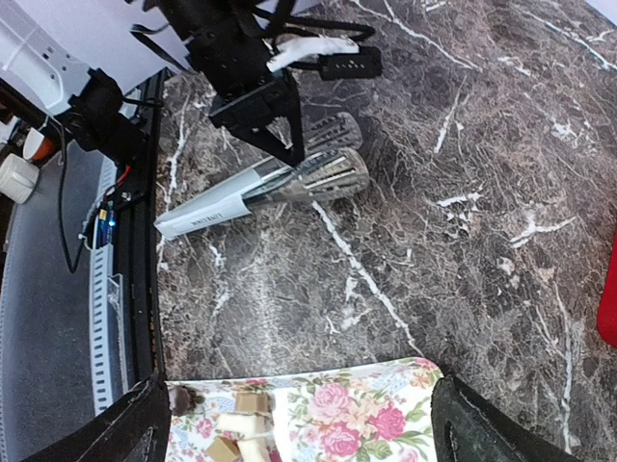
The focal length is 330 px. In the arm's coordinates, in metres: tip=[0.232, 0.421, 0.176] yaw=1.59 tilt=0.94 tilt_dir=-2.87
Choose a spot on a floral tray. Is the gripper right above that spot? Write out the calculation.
Floral tray: pixel (362, 413)
Going straight down, the gripper lands at: (369, 385)
Gap right in the picture ~ -0.006 m
Gap up in the picture ~ -0.022 m
Picture right, in the arm's axes = (cos(yaw), sin(yaw)) = (cos(1.59), sin(1.59)) = (-0.019, 1.000)
Picture up, in the arm's axes = (-sin(yaw), cos(yaw)) = (-1.000, -0.019)
Move = gap right * picture right + gap up * picture up = -0.006 * (-0.019, 1.000) + (-0.022) * (-1.000, -0.019) = (0.022, -0.006) m
Target = tip + move = (0.232, 0.421) + (0.022, -0.006) = (0.254, 0.415) m
Distance to move = sqrt(0.022**2 + (-0.006)**2) = 0.023 m
Lined up (within 0.02 m)? 0.023 >= 0.02, so no
